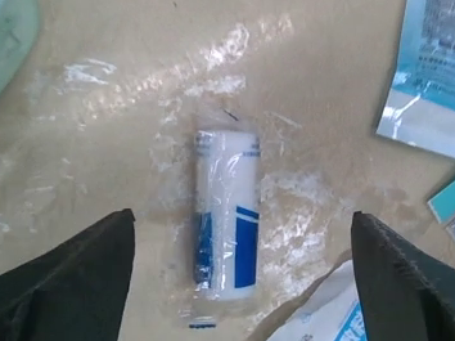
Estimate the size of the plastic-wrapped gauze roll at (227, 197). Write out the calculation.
Physical size ≈ 8.3 cm
Edge pixels: (227, 130), (227, 300)
Size in the image = 300 - 130 = 170 px
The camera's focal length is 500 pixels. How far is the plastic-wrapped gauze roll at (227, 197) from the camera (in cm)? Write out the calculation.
Distance = focal length · physical size / size in the image = 500 · 8.3 / 170 = 24.4 cm
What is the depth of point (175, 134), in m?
0.264
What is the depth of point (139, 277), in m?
0.257
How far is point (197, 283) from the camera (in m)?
0.249
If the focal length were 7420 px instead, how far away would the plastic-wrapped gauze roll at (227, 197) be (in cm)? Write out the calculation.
Distance = focal length · physical size / size in the image = 7420 · 8.3 / 170 = 362.3 cm
